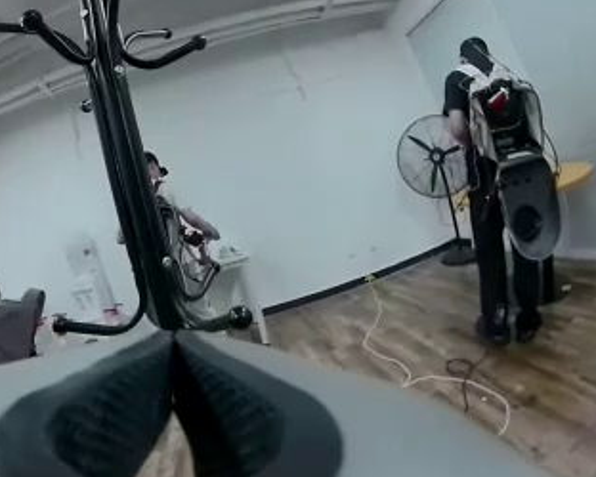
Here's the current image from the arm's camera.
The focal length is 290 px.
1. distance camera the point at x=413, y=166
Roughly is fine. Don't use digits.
ten feet
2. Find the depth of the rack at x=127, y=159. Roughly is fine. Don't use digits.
one foot
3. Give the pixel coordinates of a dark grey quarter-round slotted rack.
dark grey quarter-round slotted rack not found
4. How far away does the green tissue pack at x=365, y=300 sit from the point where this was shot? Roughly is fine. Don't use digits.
green tissue pack not found
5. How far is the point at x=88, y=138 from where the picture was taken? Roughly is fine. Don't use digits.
eight feet
